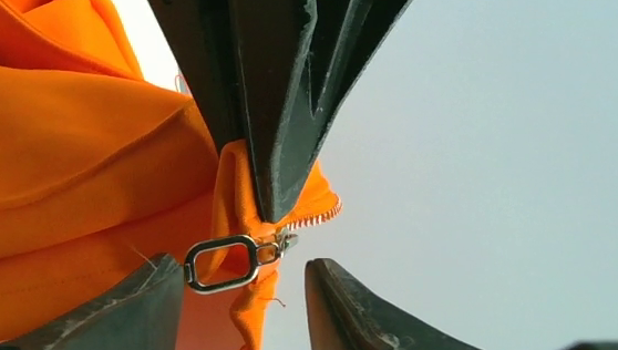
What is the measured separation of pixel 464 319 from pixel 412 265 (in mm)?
109

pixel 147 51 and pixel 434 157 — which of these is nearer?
pixel 147 51

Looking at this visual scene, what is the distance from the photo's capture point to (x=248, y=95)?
0.420ft

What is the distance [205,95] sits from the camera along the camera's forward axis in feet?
0.451

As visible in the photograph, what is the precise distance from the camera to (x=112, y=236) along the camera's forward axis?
16.3 cm

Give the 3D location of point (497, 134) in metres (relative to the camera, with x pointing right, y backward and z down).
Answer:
(0.259, -0.702, -0.055)

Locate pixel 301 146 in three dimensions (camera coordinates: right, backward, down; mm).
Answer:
(-3, -148, -9)

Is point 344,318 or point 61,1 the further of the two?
point 61,1

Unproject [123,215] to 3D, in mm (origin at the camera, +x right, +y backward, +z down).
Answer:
(-65, -161, 14)

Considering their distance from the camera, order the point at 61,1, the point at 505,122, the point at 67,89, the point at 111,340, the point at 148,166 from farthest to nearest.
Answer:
1. the point at 505,122
2. the point at 61,1
3. the point at 67,89
4. the point at 148,166
5. the point at 111,340

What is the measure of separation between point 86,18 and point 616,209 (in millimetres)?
689

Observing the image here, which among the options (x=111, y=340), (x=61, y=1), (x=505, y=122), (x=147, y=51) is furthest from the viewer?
(x=505, y=122)

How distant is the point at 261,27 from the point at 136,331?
7.3 centimetres

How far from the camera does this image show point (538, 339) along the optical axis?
70.9 centimetres

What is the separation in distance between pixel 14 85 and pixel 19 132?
0.110ft

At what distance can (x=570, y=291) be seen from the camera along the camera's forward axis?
699 mm

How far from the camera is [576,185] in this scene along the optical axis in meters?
0.691

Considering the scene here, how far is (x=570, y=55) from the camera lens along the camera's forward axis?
2.247 ft

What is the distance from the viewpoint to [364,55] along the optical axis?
152 mm

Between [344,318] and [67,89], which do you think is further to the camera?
[67,89]

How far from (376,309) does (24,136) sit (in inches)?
5.90

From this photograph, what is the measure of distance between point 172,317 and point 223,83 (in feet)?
0.213

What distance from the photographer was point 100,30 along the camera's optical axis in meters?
0.402
